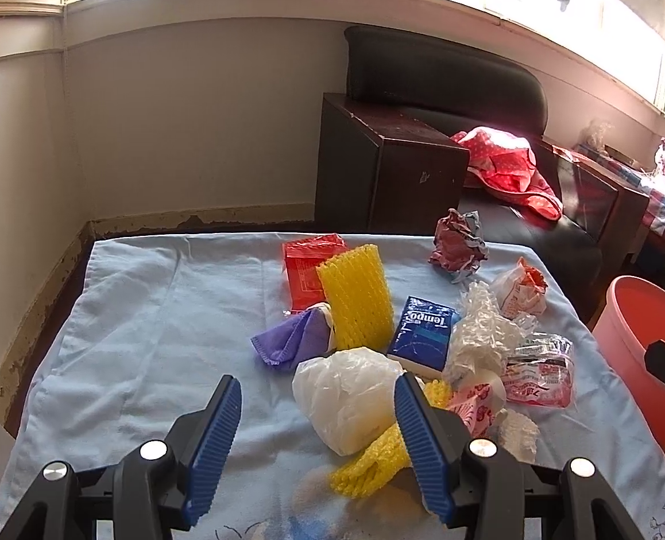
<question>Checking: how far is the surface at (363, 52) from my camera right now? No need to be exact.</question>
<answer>roughly 96cm</answer>
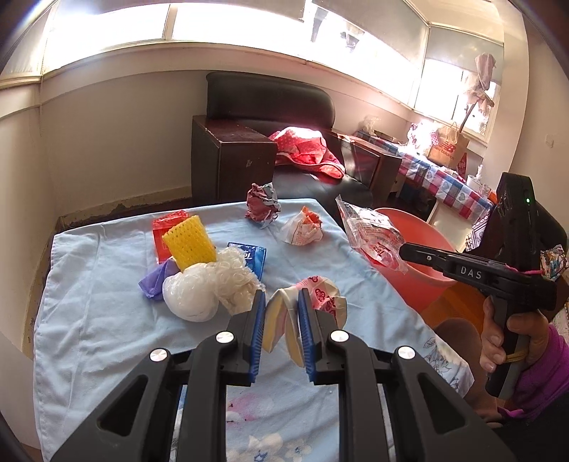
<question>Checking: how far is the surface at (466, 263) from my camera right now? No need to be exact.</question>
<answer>roughly 13cm</answer>
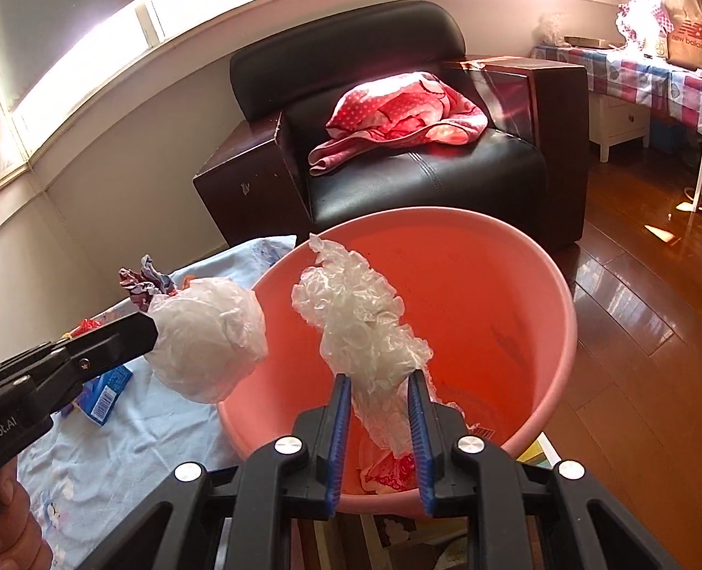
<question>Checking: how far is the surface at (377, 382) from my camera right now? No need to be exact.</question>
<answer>roughly 12cm</answer>
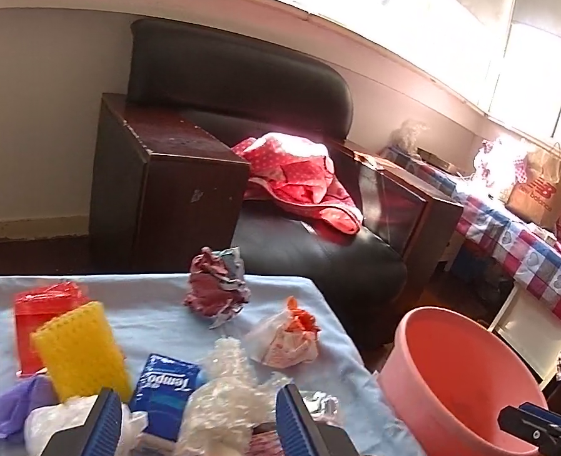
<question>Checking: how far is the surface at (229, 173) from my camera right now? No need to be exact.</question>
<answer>roughly 65cm</answer>
